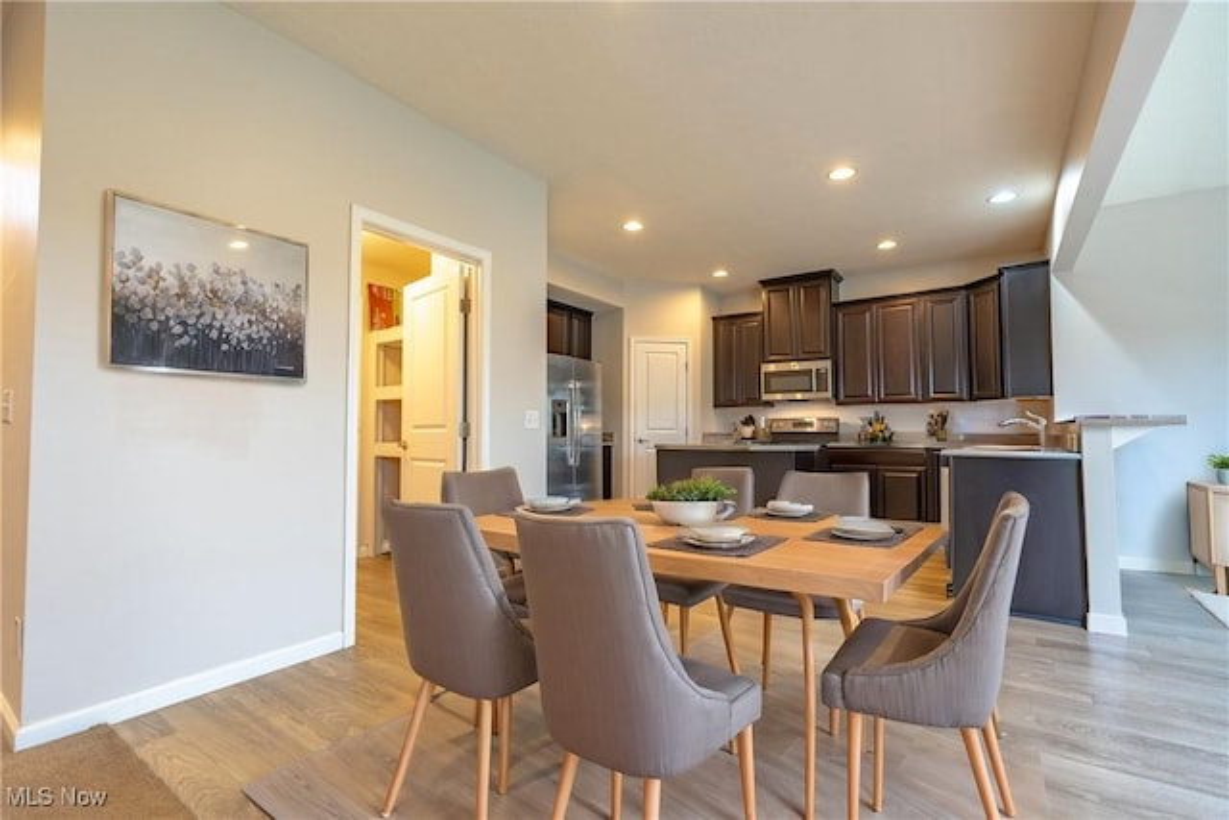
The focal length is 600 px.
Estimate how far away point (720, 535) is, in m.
1.591
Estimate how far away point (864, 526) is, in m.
1.788
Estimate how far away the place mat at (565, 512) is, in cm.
225.4
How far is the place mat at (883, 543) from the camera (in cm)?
173.3
